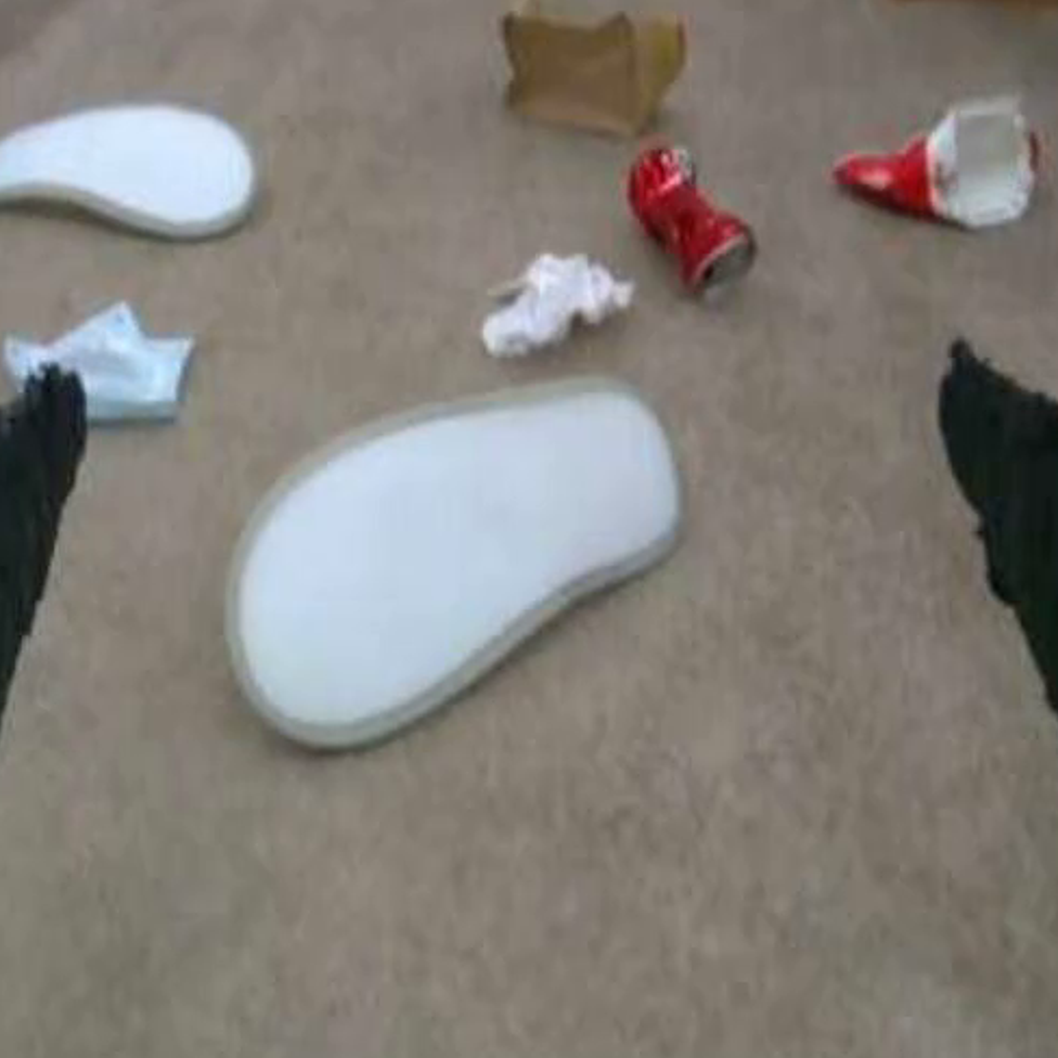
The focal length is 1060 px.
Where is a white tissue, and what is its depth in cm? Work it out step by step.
Location: (553, 302)
Edge pixels: (480, 331), (609, 270)
Size in pixels = √((609 - 480)² + (331 - 270)²) = 143 px
Real size ≈ 10.5 cm
Depth = focal length × real size / size in pixels = 1060 × 10.5 / 143 = 77.8 cm
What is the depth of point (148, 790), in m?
0.50
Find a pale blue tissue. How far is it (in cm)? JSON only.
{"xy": [105, 360], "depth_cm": 70.7}
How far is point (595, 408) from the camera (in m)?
0.60
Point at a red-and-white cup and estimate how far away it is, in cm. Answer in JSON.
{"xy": [952, 165], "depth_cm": 88.2}
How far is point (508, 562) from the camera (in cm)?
55.3
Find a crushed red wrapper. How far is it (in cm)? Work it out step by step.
Location: (690, 217)
Edge pixels: (641, 155), (730, 275)
Size in pixels = √((730 - 641)² + (275 - 155)²) = 149 px
Real size ≈ 11.1 cm
Depth = focal length × real size / size in pixels = 1060 × 11.1 / 149 = 79.0 cm
